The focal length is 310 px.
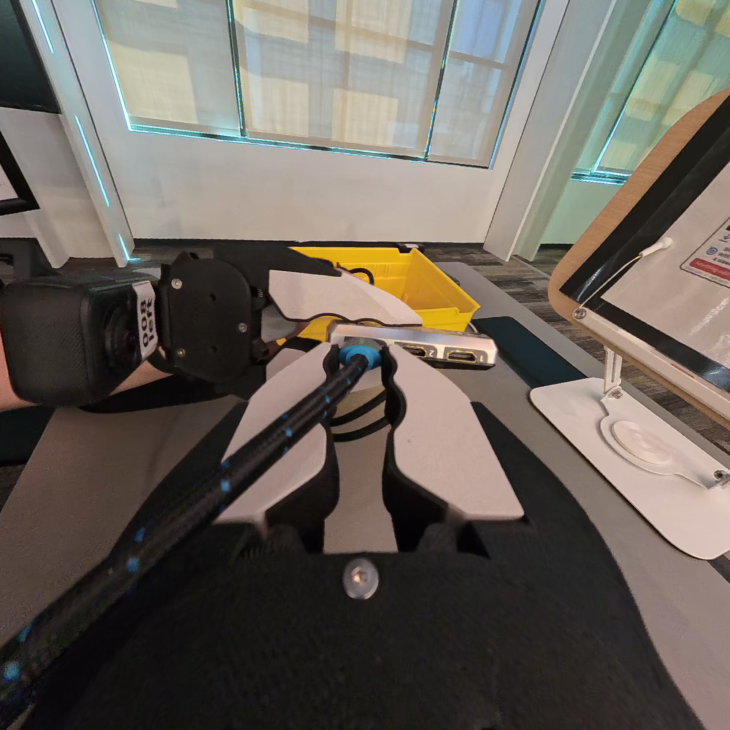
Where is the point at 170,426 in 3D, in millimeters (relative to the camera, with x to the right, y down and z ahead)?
(-207, 65, 326)

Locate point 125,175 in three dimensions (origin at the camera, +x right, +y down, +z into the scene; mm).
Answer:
(-1659, -1315, 2120)

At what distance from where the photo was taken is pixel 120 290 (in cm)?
12.3

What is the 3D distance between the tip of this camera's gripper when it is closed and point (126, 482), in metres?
0.275

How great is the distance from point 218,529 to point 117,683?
0.024m

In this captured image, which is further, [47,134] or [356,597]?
[47,134]

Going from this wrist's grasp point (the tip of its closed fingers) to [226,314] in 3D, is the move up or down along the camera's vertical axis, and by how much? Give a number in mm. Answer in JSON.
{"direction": "up", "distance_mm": 22}

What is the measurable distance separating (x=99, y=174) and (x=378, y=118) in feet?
6.576

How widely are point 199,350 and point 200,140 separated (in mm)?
2720

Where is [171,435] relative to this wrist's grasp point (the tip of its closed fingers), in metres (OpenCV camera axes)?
(-0.200, 0.080, 0.174)

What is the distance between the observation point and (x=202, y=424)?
0.333 meters

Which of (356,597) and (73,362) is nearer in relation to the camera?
(356,597)

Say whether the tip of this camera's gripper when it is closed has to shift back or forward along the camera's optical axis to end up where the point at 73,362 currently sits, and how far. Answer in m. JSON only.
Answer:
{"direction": "back", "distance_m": 0.045}

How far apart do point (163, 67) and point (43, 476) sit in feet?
8.939

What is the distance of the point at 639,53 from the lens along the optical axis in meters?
2.818

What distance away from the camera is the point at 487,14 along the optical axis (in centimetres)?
229.3

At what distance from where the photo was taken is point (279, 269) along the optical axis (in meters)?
0.171

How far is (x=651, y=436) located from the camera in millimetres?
380

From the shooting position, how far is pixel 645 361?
0.906ft

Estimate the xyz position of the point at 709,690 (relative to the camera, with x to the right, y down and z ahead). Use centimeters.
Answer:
(23.9, 22.6, 21.3)

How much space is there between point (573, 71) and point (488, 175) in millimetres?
855

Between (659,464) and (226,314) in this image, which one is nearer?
(226,314)

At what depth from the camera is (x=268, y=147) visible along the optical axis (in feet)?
7.535

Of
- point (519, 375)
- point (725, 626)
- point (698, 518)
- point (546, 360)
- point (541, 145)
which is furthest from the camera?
point (541, 145)

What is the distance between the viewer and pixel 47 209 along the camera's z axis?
1.948 metres

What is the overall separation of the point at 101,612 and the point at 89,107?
2944 mm

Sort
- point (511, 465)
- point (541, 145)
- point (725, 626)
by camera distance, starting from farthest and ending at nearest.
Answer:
point (541, 145) → point (725, 626) → point (511, 465)
